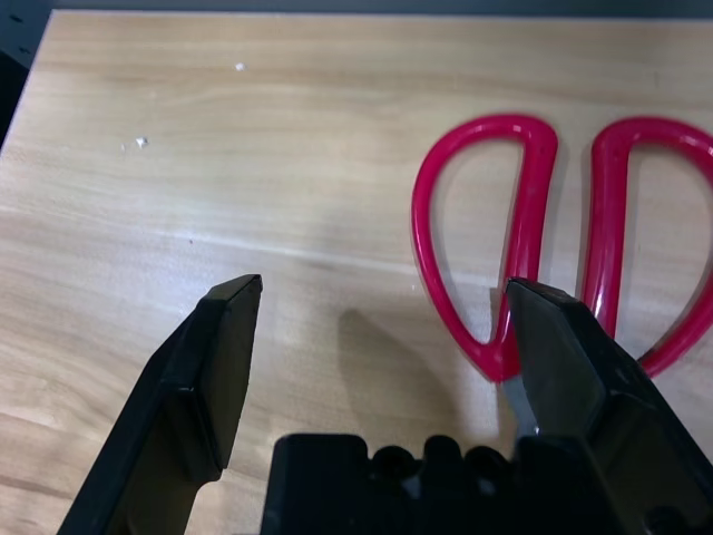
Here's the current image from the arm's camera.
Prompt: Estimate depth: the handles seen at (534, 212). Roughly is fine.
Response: around 5 in

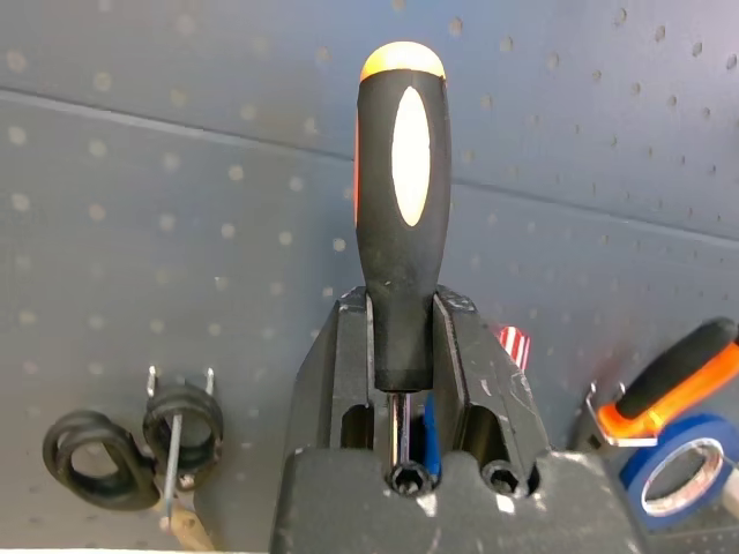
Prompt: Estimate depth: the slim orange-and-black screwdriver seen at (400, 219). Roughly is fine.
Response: around 4 in

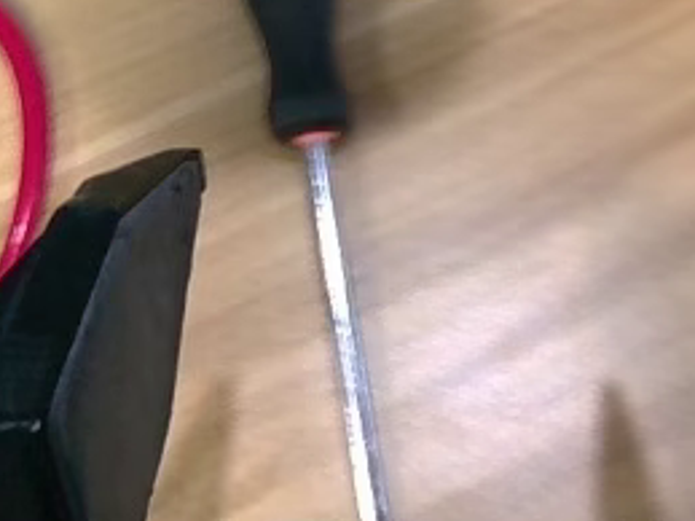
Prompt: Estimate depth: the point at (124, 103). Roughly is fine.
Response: around 9 in

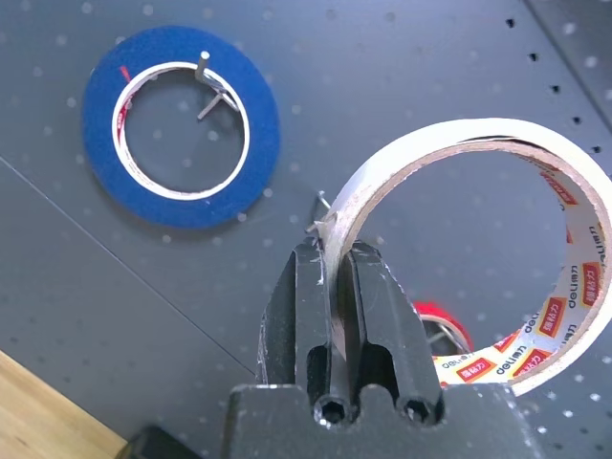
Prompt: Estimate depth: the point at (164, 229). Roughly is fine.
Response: around 10 in

